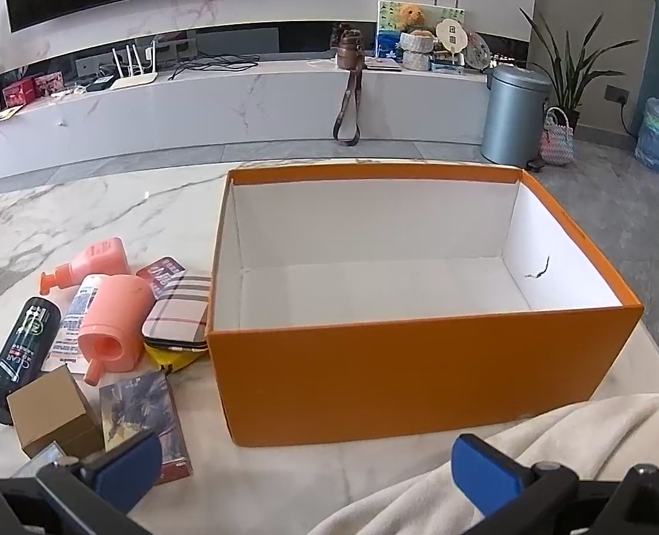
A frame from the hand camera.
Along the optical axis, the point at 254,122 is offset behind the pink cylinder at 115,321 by 1480 mm.
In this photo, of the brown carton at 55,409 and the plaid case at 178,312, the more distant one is the plaid case.
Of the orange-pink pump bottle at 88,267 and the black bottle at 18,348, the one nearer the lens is the black bottle.
